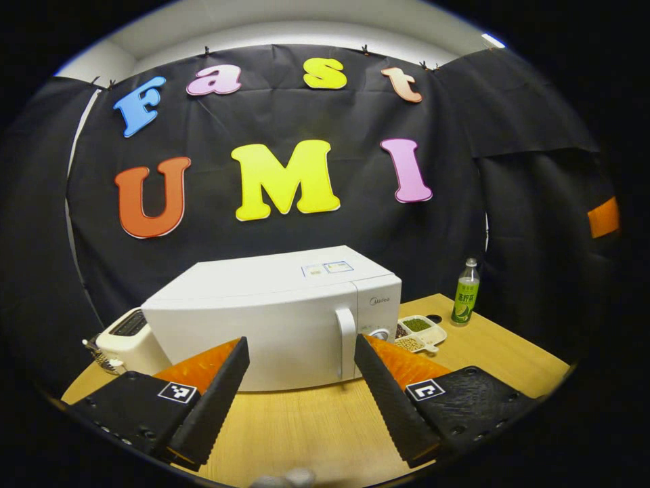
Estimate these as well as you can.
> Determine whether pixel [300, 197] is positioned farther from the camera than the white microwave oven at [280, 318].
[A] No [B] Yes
[B] Yes
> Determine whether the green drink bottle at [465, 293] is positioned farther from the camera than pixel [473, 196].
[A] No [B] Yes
[A] No
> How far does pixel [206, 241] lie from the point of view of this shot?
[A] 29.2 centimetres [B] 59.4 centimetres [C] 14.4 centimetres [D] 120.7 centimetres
[B] 59.4 centimetres
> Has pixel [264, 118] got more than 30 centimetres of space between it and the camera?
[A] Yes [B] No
[A] Yes
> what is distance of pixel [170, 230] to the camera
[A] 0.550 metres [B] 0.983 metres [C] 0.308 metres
[A] 0.550 metres
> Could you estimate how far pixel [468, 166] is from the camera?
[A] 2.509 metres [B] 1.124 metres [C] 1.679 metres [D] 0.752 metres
[D] 0.752 metres
